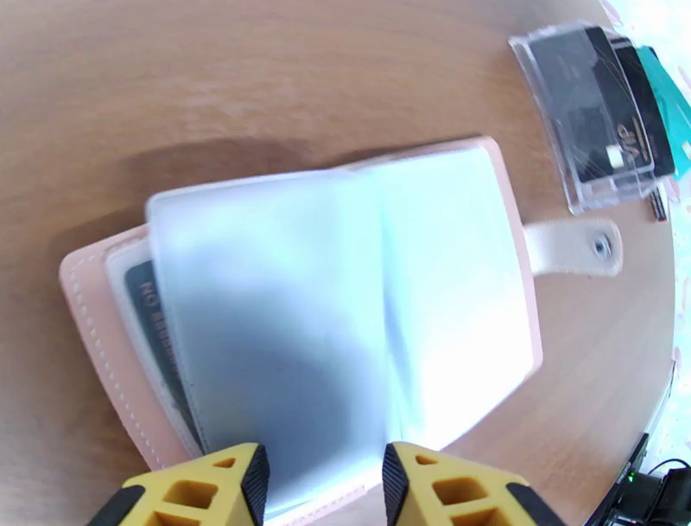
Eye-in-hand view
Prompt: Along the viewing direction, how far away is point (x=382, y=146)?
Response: Around 11.2 cm.

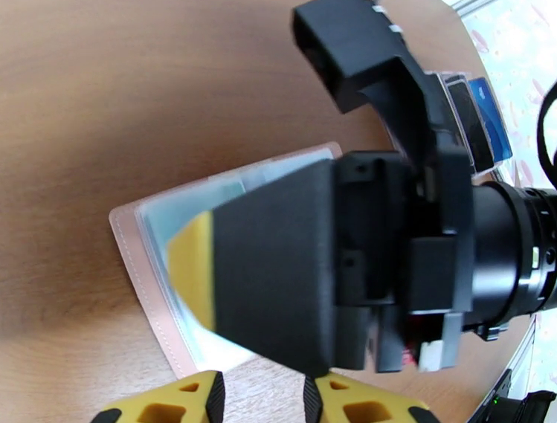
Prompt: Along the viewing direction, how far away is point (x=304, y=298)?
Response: Around 7.5 cm.

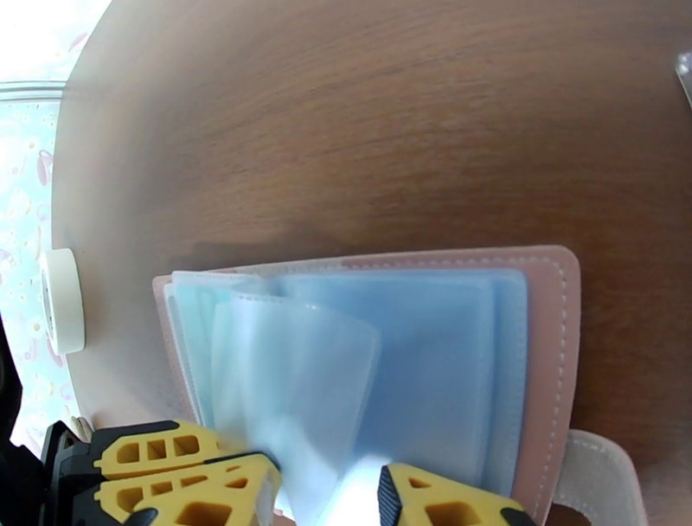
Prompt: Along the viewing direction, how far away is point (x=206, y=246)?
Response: Around 13.7 cm.

